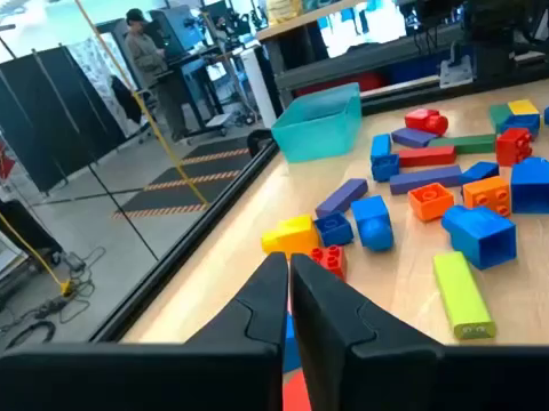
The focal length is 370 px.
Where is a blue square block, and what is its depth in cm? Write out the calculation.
Location: (333, 226)
Opposite edges: (321, 236), (349, 224)
Size in pixels = √((349 − 321)² + (236 − 224)²) = 30 px
Actual size ≈ 3.0 cm
Depth = focal length × actual size ÷ size in pixels = 370 × 3.0 ÷ 30 = 37.0 cm
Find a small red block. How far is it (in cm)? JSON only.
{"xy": [429, 155], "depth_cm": 45.4}
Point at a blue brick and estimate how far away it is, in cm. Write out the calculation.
Location: (368, 209)
Opposite edges: (358, 229), (389, 220)
Size in pixels = √((389 − 358)² + (229 − 220)²) = 32 px
Actual size ≈ 3.0 cm
Depth = focal length × actual size ÷ size in pixels = 370 × 3.0 ÷ 32 = 34.7 cm
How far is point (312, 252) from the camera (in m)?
0.349
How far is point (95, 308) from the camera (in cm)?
207.5
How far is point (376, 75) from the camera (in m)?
2.192
